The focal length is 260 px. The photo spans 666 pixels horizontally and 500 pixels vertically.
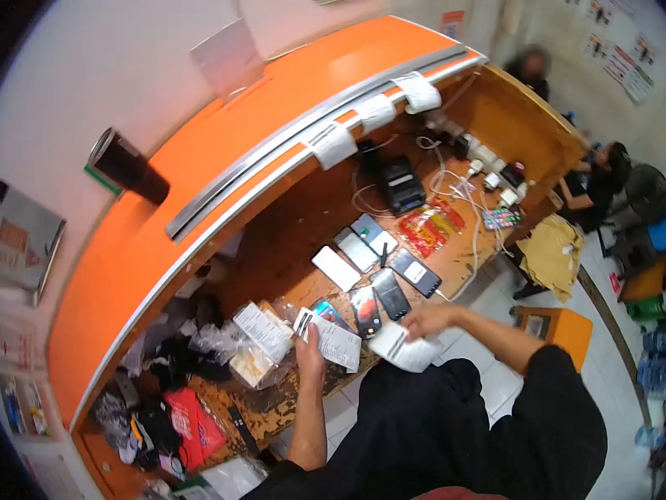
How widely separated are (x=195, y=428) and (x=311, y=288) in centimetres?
73.1

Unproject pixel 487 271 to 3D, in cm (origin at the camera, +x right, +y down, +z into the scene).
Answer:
(95.9, 13.0, 138.6)

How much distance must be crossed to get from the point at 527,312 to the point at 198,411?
1659 mm

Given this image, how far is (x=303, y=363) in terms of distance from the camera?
1.491ft

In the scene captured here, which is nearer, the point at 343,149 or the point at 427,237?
the point at 343,149

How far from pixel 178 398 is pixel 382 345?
0.844 m

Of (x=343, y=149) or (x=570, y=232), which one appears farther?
(x=570, y=232)

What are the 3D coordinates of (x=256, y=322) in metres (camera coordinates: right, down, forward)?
(-0.221, 0.203, 0.688)

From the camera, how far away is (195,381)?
0.769 meters

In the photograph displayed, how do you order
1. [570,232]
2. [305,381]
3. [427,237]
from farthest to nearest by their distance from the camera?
[570,232]
[427,237]
[305,381]

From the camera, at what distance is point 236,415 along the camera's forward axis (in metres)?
0.713

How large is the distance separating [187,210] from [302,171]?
244 millimetres

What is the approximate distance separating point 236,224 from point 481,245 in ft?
2.455

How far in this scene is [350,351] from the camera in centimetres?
53.9

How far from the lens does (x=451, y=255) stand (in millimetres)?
746

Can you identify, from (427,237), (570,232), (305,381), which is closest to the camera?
(305,381)

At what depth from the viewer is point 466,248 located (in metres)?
0.743

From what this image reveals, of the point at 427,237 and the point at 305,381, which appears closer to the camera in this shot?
the point at 305,381

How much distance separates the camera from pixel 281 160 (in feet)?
1.494

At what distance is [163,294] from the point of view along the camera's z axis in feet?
1.489

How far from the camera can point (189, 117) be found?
57.0 cm

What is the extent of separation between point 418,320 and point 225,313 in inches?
25.66

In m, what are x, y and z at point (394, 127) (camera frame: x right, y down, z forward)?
(0.224, -0.471, 0.876)
